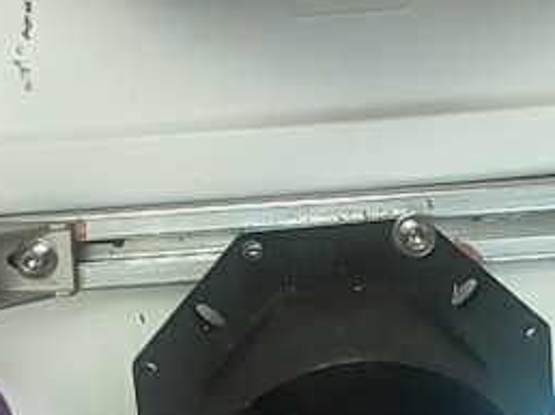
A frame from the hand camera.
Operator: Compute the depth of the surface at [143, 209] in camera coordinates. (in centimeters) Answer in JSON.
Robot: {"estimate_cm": 26.1}
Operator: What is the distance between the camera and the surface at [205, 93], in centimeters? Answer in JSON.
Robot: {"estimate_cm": 26.0}
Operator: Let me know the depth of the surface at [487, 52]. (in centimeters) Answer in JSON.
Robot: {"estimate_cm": 26.0}
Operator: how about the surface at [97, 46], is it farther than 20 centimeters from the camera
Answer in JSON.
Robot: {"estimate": true}
